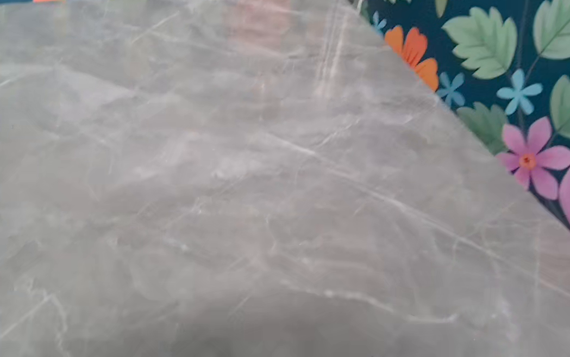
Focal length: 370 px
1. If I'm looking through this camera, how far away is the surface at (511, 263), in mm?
209 mm.
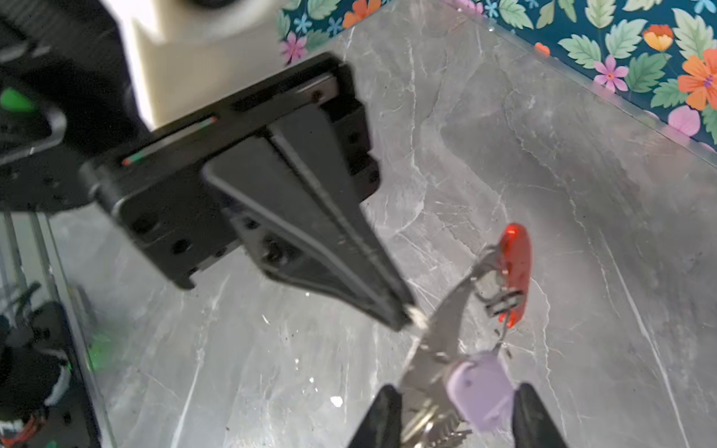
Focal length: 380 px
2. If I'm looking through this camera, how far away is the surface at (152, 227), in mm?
150 mm.
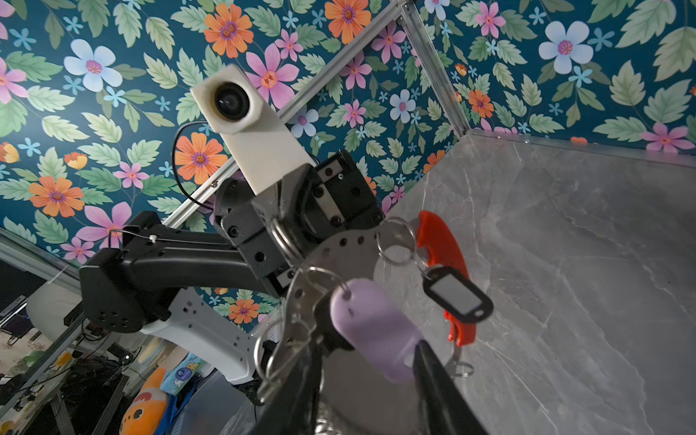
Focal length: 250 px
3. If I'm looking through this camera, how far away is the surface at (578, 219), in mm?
392 mm.
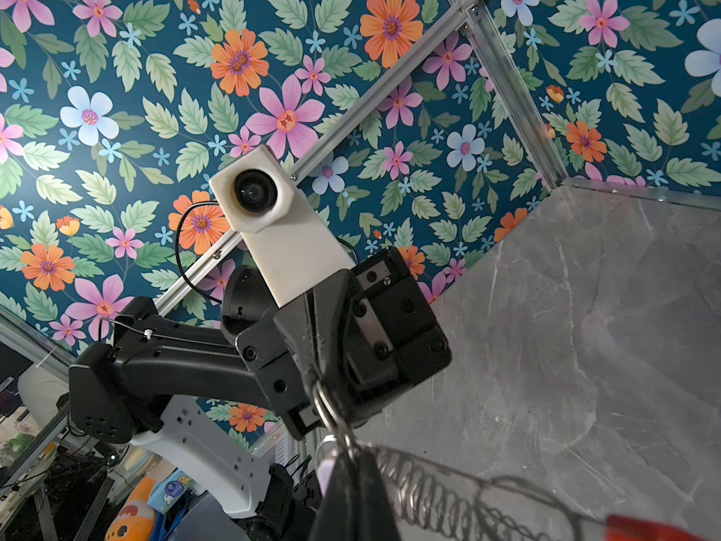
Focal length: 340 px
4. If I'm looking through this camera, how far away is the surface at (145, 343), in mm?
317 mm.
